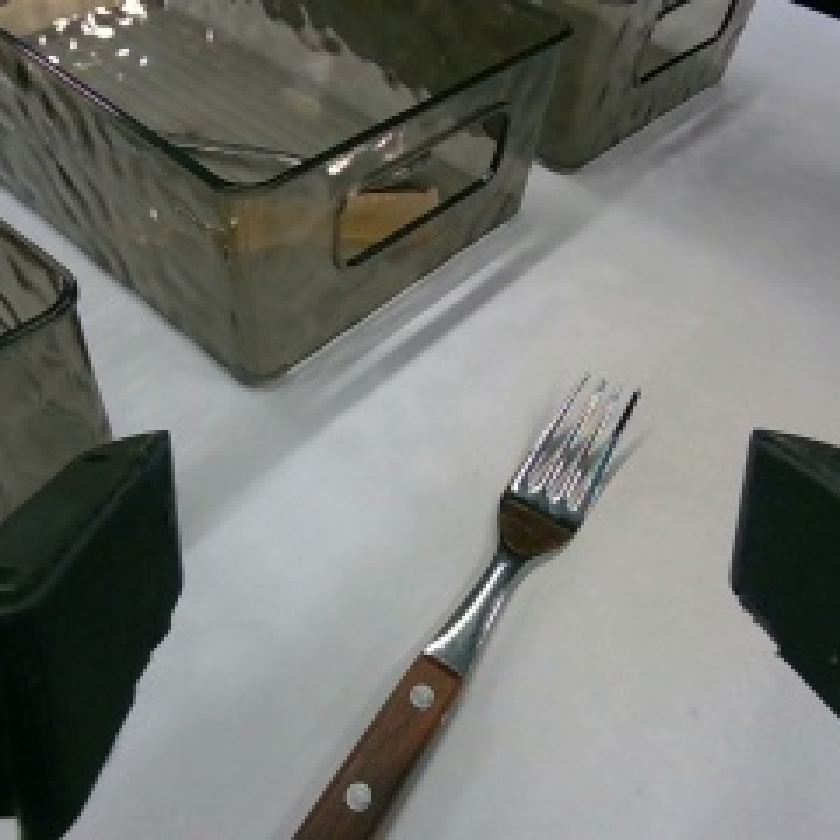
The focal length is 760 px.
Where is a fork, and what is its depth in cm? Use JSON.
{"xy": [551, 495], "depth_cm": 23.0}
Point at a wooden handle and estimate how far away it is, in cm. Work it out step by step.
Location: (365, 785)
Opposite edges: (357, 742), (406, 776)
Size in pixels = sqrt((406 - 357)**2 + (776 - 742)**2) = 60 px
Actual size ~ 1.3 cm
Distance from the camera = focal length * actual size / size in pixels = 760 * 1.3 / 60 = 16.5 cm
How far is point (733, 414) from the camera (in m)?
0.259
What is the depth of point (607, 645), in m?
0.202
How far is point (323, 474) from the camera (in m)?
0.229
